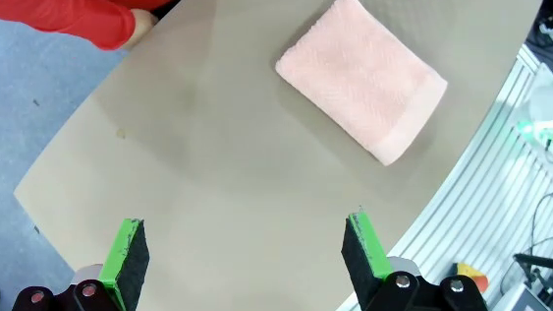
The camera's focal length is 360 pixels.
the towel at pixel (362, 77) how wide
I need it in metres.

0.249 metres

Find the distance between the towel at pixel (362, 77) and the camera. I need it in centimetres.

56.6 centimetres

